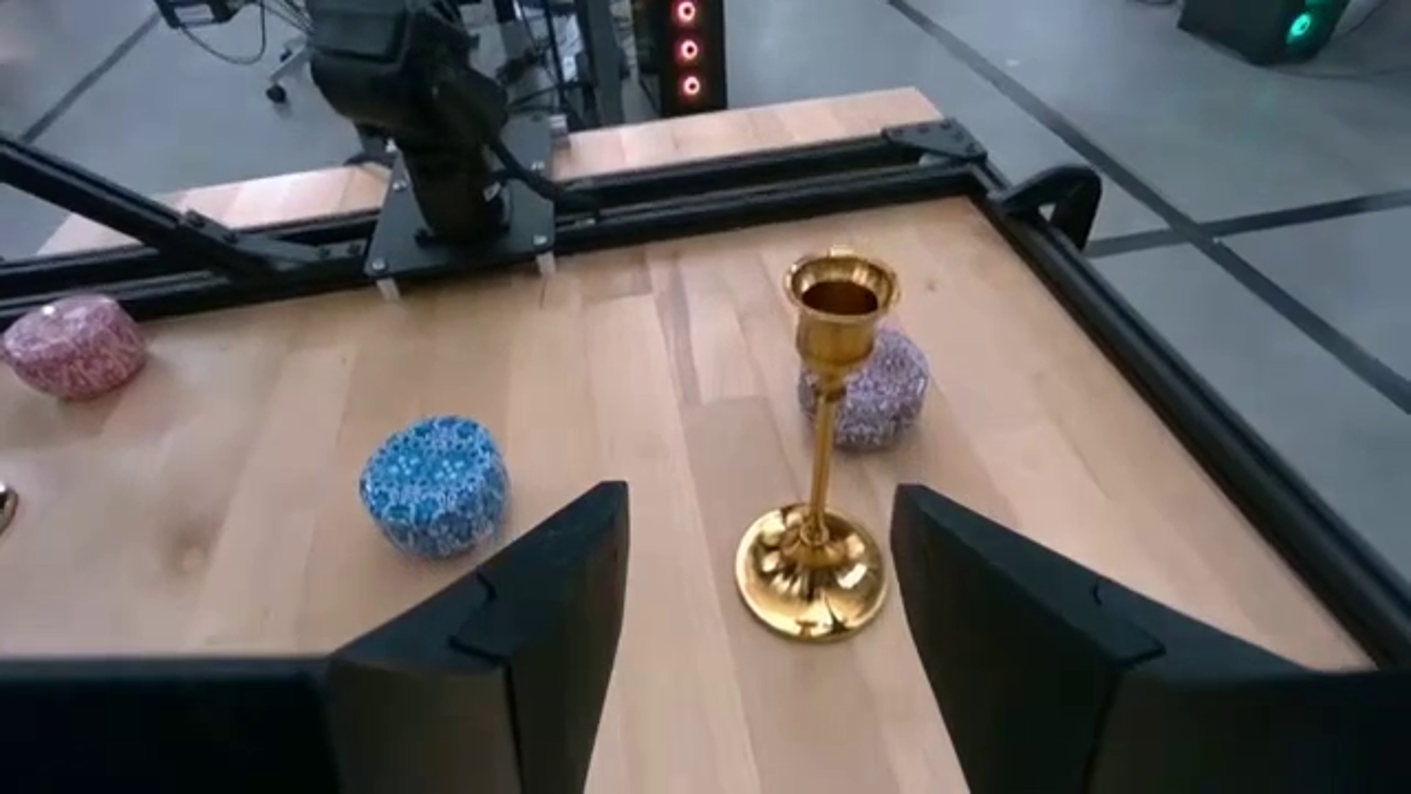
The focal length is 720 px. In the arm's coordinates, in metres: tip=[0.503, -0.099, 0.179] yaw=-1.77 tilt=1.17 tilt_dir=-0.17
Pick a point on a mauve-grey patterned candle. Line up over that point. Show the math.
Mauve-grey patterned candle: pixel (885, 398)
Going straight down, the gripper lands: below the picture
Offset right in the picture ≈ 0.064 m
Offset up in the picture ≈ 0.175 m
Picture right, in the arm's axes = (cos(yaw), sin(yaw)) = (cos(-1.77), sin(-1.77)) = (-0.198, -0.980)
Picture up, in the arm's axes = (-sin(yaw), cos(yaw)) = (0.980, -0.198)
Move = offset right * picture right + offset up * picture up = 0.064 * (-0.198, -0.980) + 0.175 * (0.980, -0.198) = (0.159, -0.097) m
New position = tip + move = (0.503, -0.099) + (0.159, -0.097) = (0.662, -0.196) m
Length of the move = sqrt(0.159^2 + (-0.097)^2) = 0.186 m
Lined up before moving (within 0.02 m)? 0.186 >= 0.02, so no
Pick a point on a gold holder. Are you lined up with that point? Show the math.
Gold holder: pixel (810, 572)
Going straight down, the gripper lands: below the picture
Offset right in the picture ≈ 0.021 m
Offset up in the picture ≈ 0.102 m
Picture right, in the arm's axes = (cos(yaw), sin(yaw)) = (cos(-1.77), sin(-1.77)) = (-0.198, -0.980)
Picture up, in the arm's axes = (-sin(yaw), cos(yaw)) = (0.980, -0.198)
Move = offset right * picture right + offset up * picture up = 0.021 * (-0.198, -0.980) + 0.102 * (0.980, -0.198) = (0.096, -0.041) m
New position = tip + move = (0.503, -0.099) + (0.096, -0.041) = (0.599, -0.140) m
Length of the move = sqrt(0.096^2 + (-0.041)^2) = 0.104 m
Lined up (within 0.02 m)? 0.104 >= 0.02, so no
